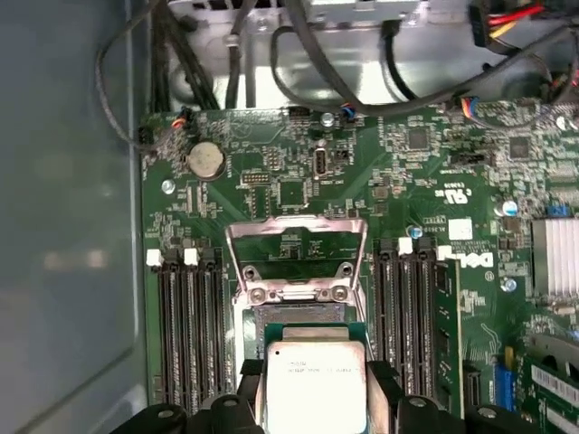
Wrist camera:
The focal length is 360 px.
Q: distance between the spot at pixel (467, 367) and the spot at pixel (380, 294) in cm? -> The straight-line distance between the spot at pixel (467, 367) and the spot at pixel (380, 294) is 6.5 centimetres.
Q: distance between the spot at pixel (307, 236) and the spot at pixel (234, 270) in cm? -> The straight-line distance between the spot at pixel (307, 236) and the spot at pixel (234, 270) is 4.6 centimetres.
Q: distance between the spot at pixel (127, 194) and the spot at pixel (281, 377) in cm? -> The straight-line distance between the spot at pixel (127, 194) and the spot at pixel (281, 377) is 12.7 centimetres.
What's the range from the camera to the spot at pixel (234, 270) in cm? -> The spot at pixel (234, 270) has a depth from the camera of 20.8 centimetres.
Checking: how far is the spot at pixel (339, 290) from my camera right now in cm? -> The spot at pixel (339, 290) appears at a camera distance of 20.0 centimetres.
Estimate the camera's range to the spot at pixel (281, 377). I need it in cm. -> The camera sees the spot at pixel (281, 377) at a depth of 15.1 centimetres.
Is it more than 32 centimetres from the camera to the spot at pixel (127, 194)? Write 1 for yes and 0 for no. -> 0
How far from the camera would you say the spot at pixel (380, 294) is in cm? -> The camera depth at the spot at pixel (380, 294) is 20.3 centimetres.
